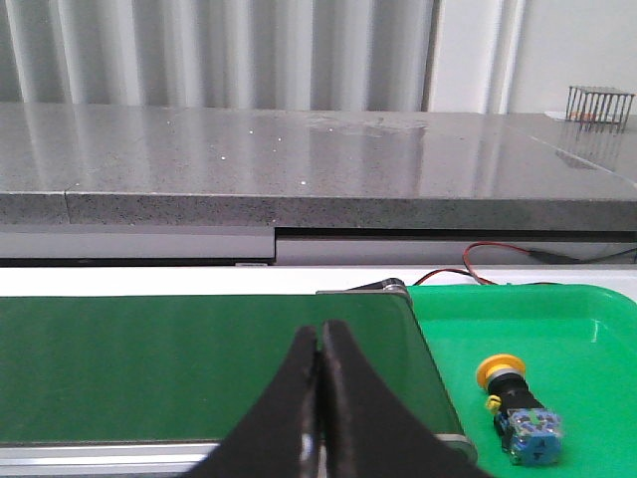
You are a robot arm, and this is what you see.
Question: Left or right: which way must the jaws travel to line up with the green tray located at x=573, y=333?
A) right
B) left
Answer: A

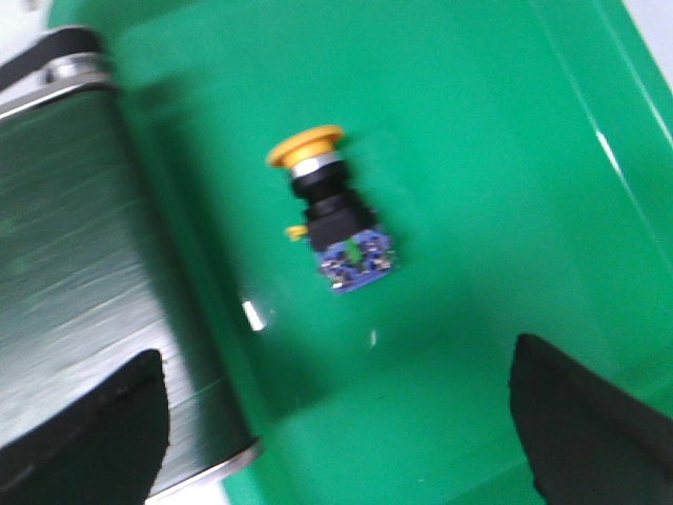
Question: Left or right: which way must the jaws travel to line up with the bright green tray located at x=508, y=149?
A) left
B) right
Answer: B

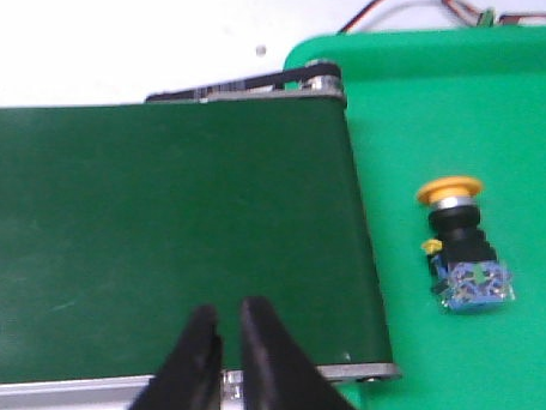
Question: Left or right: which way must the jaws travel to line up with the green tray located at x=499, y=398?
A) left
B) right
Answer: B

